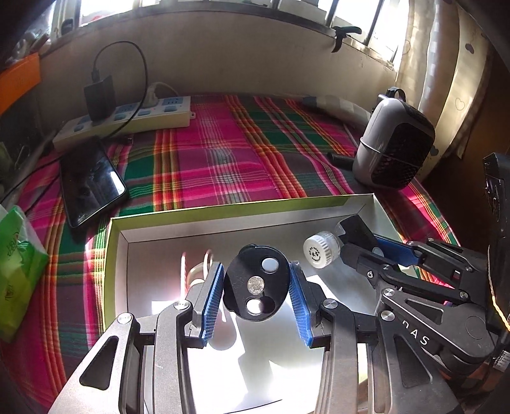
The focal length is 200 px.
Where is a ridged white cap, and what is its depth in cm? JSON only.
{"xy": [320, 250], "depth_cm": 14.2}
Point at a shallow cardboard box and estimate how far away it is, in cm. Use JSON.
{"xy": [178, 215], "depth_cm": 13.1}
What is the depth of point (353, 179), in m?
0.248
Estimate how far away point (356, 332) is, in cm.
5.8
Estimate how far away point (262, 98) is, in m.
0.375
